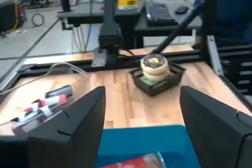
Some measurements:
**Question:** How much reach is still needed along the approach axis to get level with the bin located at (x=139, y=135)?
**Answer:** The bin located at (x=139, y=135): 24.1 cm.

